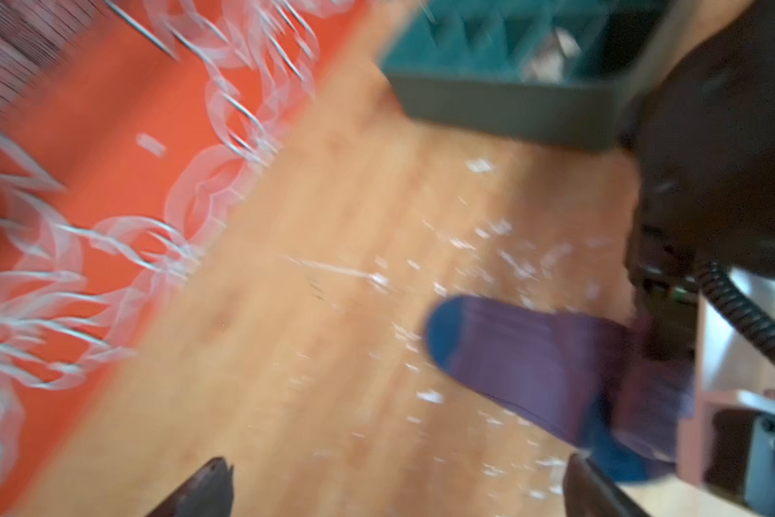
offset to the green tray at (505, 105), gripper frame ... 124 mm right; 78 mm up; 337 mm forward
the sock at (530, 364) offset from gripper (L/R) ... 116 mm right
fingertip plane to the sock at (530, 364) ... 158 mm
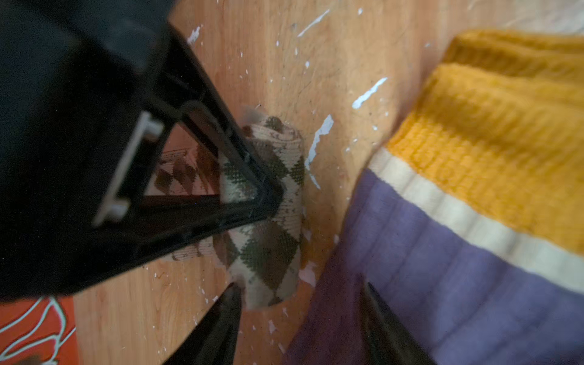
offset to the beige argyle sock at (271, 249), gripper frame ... 12 mm left; 10 mm up; 16 mm forward
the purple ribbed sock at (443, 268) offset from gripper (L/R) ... 60 mm right
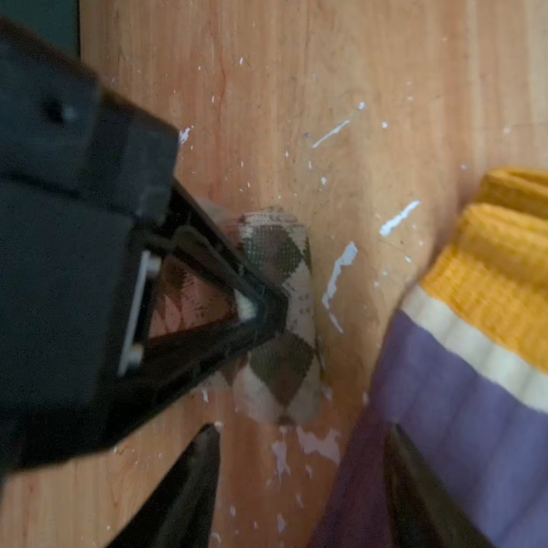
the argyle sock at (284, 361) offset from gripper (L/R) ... 4 mm left
